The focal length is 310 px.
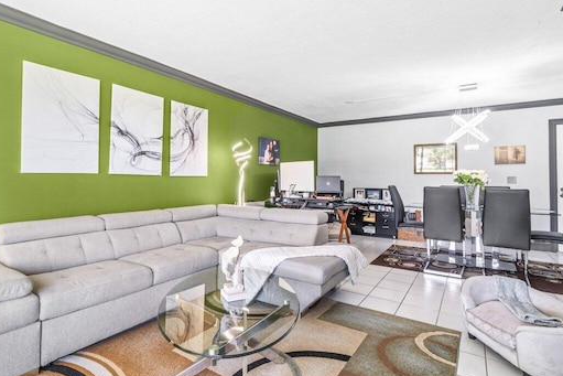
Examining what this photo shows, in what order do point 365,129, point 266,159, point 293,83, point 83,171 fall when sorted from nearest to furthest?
point 83,171
point 293,83
point 266,159
point 365,129

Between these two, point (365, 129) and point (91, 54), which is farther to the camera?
point (365, 129)

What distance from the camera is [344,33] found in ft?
10.2

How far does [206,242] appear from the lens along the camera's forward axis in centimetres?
368

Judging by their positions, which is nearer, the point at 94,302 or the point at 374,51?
the point at 94,302

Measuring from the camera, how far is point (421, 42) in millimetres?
3317

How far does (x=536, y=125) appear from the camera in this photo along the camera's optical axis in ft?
18.9

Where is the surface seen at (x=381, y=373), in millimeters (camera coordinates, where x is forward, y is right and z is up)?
(2058, 631, -1168)

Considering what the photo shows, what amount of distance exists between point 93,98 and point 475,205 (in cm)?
497

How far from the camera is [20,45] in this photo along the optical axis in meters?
2.65

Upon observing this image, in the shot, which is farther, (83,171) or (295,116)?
(295,116)

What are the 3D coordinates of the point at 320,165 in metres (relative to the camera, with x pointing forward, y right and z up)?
(8.11, 0.98, 0.59)

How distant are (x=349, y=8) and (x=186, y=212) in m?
2.85

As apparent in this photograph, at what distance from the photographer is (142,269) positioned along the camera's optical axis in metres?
2.59

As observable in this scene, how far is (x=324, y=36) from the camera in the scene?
10.4 ft

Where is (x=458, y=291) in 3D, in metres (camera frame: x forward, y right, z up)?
(3.57, 1.95, -1.13)

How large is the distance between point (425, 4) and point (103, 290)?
3403mm

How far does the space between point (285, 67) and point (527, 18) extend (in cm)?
249

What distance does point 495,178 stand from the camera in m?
6.16

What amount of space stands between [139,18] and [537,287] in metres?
5.09

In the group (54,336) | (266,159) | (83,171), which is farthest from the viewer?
(266,159)

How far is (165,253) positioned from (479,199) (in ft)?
14.0

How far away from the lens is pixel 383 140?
23.6 feet
